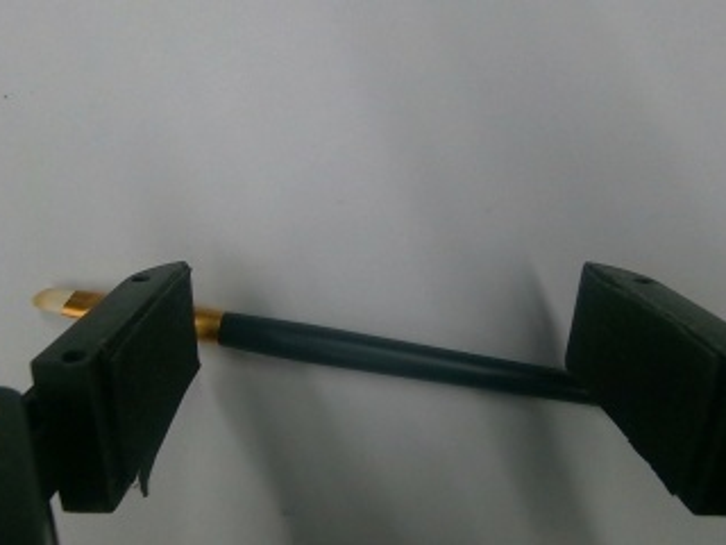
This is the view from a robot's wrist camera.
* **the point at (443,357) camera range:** 0.11 m
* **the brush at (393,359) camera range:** 0.11 m
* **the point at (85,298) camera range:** 0.11 m
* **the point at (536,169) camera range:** 0.11 m
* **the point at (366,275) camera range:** 0.11 m
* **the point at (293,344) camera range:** 0.10 m
